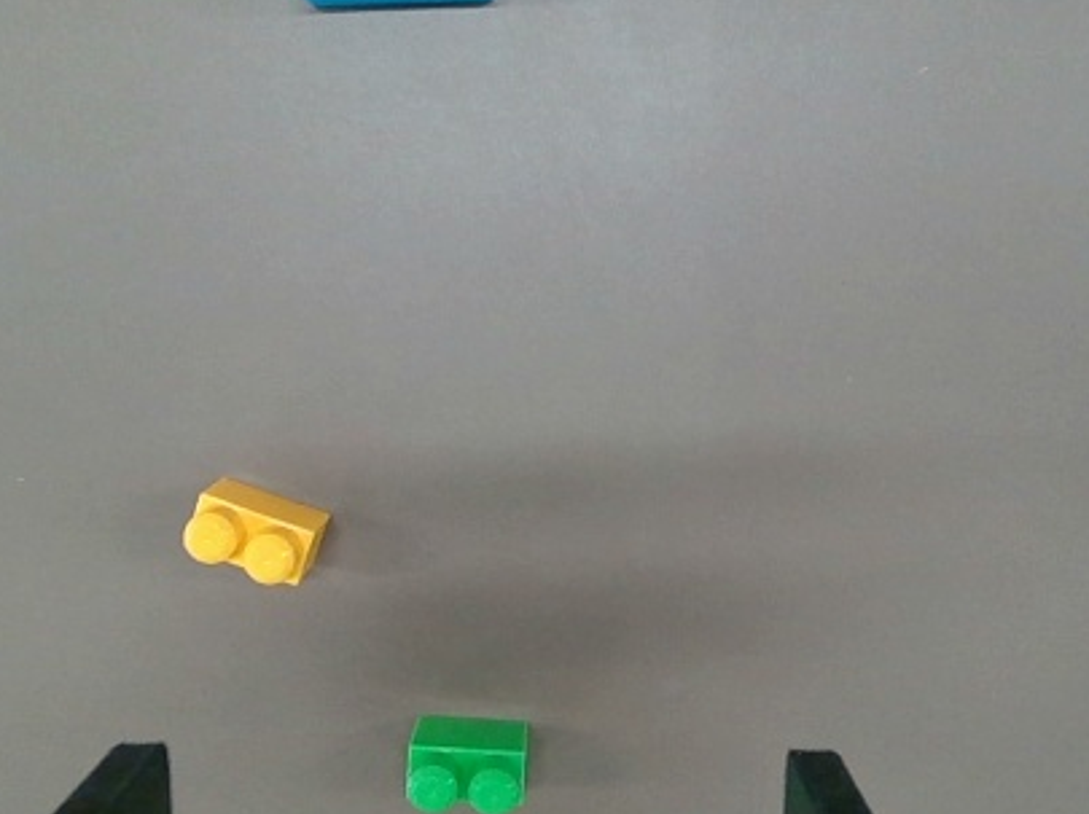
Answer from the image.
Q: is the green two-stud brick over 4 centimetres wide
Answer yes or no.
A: Yes.
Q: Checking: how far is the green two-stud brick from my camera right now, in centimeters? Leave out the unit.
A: 54.9
